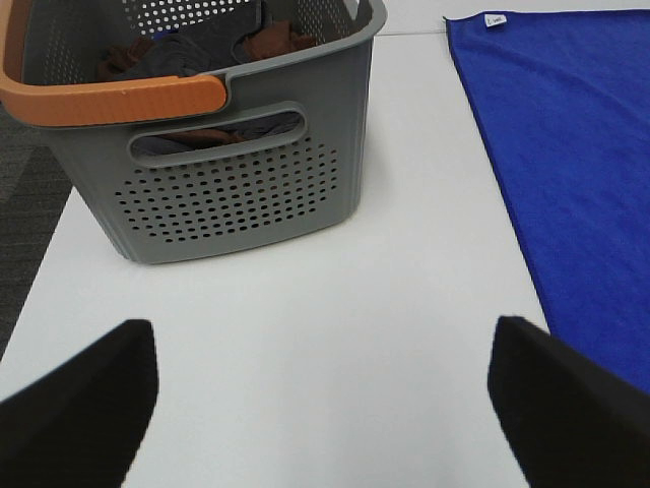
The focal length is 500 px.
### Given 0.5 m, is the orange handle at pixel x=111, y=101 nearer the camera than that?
yes

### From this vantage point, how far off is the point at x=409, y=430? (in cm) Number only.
35.0

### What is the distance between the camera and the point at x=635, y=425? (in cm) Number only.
7.4

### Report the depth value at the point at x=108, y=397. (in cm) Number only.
9.5

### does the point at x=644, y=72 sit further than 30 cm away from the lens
yes

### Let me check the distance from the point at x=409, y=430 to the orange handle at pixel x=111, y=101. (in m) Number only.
0.290

